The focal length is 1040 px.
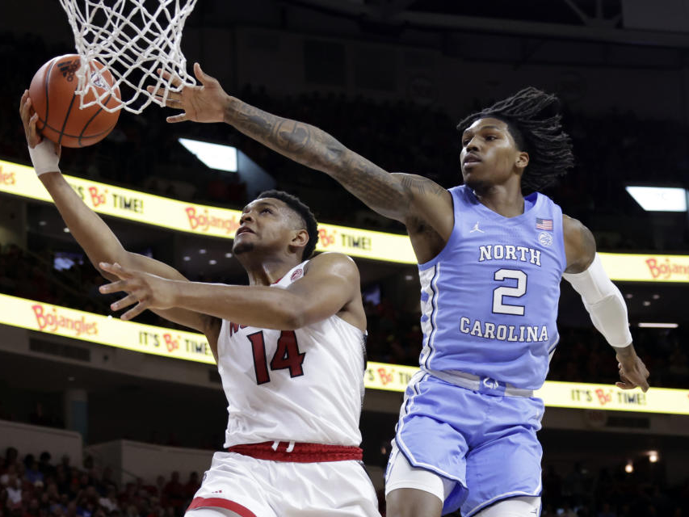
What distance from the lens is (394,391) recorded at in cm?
2036

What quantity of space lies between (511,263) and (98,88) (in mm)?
1815

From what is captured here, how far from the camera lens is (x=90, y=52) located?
407cm

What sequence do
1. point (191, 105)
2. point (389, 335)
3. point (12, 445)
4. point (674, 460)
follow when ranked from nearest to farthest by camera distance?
1. point (191, 105)
2. point (12, 445)
3. point (389, 335)
4. point (674, 460)

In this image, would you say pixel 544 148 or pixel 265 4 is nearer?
pixel 544 148

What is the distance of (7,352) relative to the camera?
55.7ft

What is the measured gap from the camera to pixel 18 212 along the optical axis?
18924 millimetres

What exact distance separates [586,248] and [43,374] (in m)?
16.0

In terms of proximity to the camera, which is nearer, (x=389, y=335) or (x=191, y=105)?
(x=191, y=105)

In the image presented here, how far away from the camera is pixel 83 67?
409 cm

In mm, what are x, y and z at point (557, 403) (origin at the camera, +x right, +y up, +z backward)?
(4138, -2814, -20318)

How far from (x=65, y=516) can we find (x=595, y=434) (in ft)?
45.6

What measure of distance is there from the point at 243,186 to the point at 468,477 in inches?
673

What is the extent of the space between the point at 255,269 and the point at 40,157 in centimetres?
95

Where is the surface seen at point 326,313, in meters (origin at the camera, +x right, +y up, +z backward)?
(-0.06, -0.19, -3.67)

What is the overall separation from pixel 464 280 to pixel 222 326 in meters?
0.94

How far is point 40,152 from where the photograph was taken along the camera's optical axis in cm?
408

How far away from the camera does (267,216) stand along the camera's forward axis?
4171 millimetres

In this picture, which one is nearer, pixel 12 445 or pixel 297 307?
pixel 297 307

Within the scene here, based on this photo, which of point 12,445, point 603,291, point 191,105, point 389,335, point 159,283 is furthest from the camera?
point 389,335

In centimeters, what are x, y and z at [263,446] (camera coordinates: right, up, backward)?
(-29, -67, -373)

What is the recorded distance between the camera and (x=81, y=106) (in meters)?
3.91

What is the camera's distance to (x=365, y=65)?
26402mm
